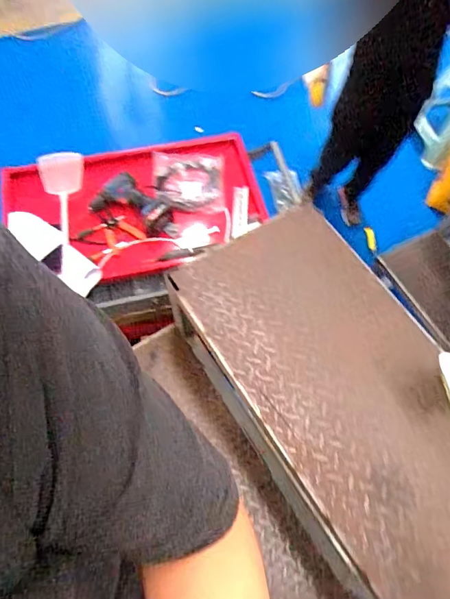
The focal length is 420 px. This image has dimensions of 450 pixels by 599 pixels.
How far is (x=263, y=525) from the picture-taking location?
1013 mm

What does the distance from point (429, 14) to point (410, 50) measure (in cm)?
17.2

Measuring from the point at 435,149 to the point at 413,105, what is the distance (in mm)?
536

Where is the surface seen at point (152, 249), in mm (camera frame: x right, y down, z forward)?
(-206, -141, 1203)

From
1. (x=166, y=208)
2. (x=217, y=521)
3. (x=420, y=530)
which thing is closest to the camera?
(x=217, y=521)

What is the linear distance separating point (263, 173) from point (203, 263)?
1543mm

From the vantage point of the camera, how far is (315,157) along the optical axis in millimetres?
2383

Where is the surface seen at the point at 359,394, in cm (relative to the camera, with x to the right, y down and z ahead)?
(27.5, 19.5, 86.6)

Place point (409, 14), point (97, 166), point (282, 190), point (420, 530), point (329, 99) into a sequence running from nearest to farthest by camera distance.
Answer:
point (420, 530) → point (97, 166) → point (409, 14) → point (329, 99) → point (282, 190)

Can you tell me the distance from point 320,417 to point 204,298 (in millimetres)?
338

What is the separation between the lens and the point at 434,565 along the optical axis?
0.722 m

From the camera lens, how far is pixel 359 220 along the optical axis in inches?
97.74

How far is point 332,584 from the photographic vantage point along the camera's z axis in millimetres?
957

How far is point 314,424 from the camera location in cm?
82.2

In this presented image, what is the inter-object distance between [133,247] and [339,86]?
4.407 feet

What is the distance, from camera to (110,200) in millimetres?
1224

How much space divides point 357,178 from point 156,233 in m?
1.530

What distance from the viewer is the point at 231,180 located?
1.327m

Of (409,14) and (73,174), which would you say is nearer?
(73,174)

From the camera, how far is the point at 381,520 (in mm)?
752

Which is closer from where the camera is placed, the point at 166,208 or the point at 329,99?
the point at 166,208

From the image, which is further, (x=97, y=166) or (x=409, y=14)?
(x=409, y=14)

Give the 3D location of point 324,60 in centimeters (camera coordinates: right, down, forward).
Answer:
(40.1, -96.0, 169.7)
